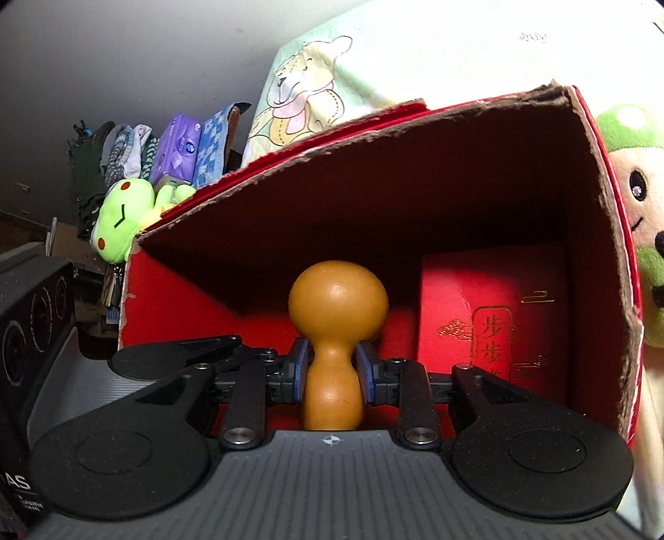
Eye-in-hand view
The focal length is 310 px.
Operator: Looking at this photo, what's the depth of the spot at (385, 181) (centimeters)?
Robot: 12.4 centimeters.
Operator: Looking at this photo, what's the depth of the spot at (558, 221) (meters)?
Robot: 0.123 meters.
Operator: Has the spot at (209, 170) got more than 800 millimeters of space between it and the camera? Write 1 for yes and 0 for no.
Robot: 0
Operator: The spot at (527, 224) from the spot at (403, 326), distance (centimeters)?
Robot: 10.5 centimeters.
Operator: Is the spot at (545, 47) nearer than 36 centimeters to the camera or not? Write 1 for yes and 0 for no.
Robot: 1
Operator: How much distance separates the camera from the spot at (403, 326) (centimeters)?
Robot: 20.2 centimeters.
